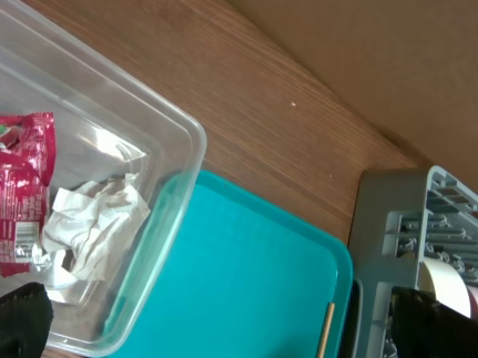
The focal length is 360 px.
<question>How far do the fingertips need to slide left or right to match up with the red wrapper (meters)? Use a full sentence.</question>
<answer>In the left-right direction, the red wrapper is displaced from the claw by 0.17 m to the left.</answer>
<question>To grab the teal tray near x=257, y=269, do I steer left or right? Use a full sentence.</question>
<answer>The lateral correction needed for the teal tray is to the right.</answer>
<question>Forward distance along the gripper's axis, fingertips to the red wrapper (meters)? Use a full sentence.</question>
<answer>Along the gripper's pointing direction, the red wrapper lies ahead of the fingertips by 0.17 m.</answer>
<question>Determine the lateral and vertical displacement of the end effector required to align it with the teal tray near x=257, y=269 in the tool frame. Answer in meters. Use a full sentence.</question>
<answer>It's 0.04 m to the right and 0.22 m down in the gripper's frame.</answer>
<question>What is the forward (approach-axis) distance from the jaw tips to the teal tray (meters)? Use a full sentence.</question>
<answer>To be level with the teal tray, the gripper must still advance 0.27 m.</answer>
